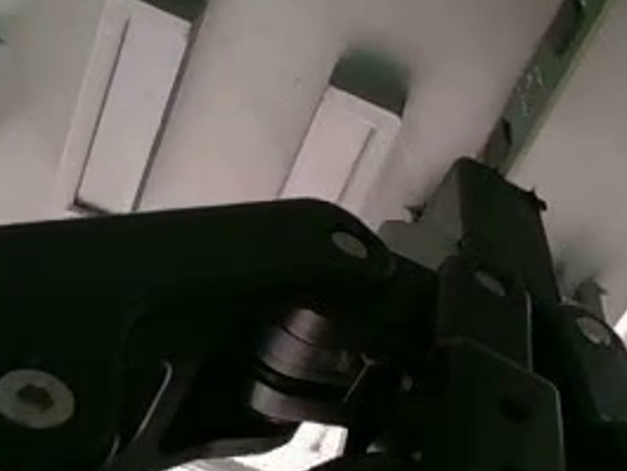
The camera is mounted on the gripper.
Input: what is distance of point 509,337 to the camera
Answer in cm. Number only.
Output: 11.7
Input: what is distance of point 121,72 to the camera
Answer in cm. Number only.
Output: 20.5
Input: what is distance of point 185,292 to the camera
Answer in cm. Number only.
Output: 9.7
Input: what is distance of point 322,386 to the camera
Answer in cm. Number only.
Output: 11.6
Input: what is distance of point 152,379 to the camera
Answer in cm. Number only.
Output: 10.1
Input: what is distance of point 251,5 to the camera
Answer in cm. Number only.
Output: 20.3
